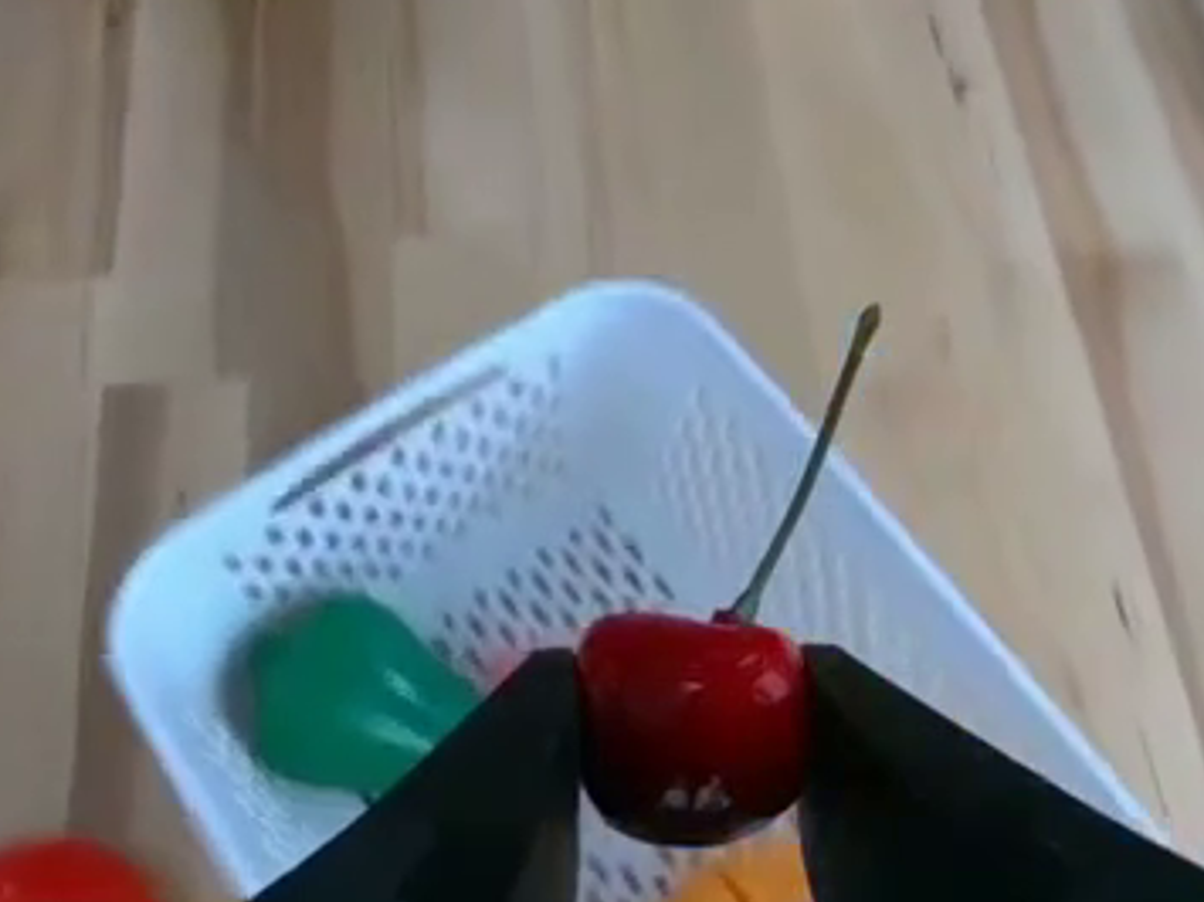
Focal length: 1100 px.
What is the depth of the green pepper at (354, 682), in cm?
25.7
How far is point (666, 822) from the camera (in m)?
0.10
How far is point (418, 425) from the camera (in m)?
0.25
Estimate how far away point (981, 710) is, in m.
0.24
